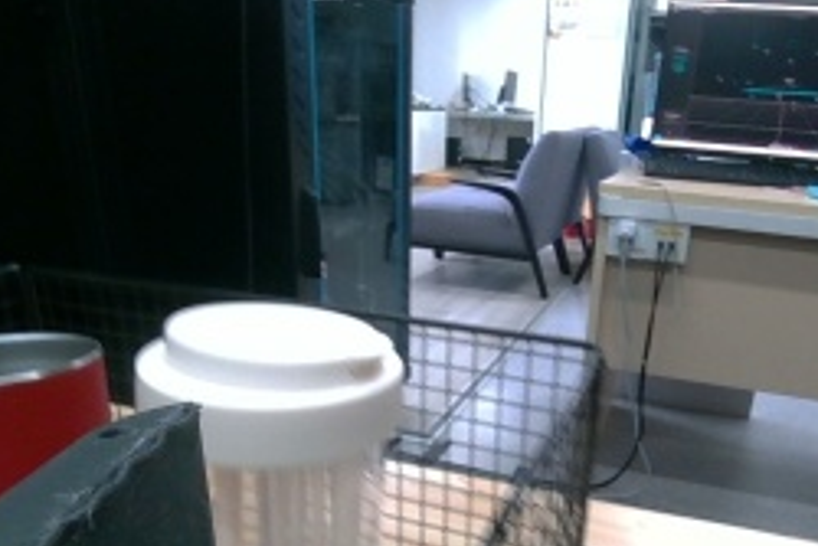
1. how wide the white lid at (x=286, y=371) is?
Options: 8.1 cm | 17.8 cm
8.1 cm
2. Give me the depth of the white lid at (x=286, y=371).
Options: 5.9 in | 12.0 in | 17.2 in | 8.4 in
8.4 in
